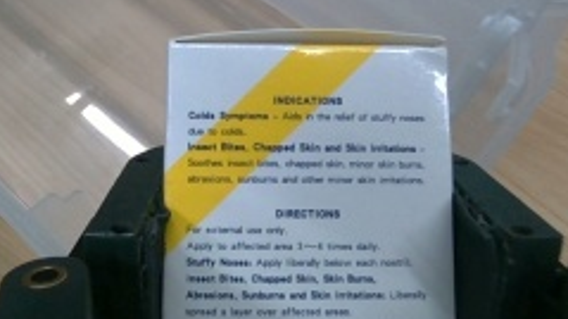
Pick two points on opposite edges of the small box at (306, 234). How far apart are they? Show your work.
Physical span ≈ 4.6 cm
Edges: (167, 234), (450, 234)
Apparent span = 450 - 167 = 283 px
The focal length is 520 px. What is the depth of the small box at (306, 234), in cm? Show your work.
Depth = focal length * physical span / apparent span = 520 * 4.6 / 283 = 8.5 cm
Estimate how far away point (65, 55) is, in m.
0.319
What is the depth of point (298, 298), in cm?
8.2
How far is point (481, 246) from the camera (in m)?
0.075
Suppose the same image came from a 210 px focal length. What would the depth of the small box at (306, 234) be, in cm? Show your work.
Depth = focal length * physical span / apparent span = 210 * 4.6 / 283 = 3.4 cm
